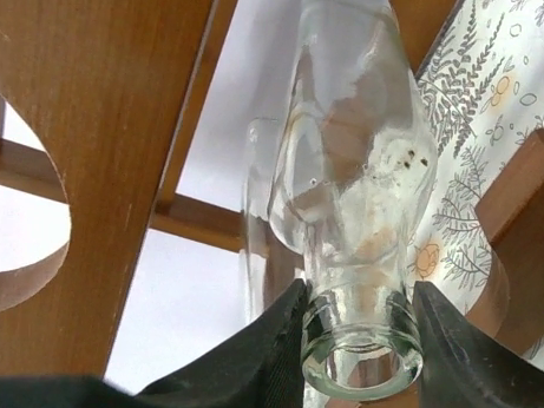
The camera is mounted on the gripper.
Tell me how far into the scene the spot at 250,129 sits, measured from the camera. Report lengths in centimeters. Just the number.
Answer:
35.0
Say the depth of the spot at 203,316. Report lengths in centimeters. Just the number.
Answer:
54.0
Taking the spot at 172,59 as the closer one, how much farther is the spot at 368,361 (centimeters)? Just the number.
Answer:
2.4
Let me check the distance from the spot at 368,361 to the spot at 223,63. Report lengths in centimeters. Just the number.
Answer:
31.1
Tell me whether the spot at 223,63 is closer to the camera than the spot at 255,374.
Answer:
nope
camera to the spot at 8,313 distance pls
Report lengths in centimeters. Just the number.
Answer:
13.6
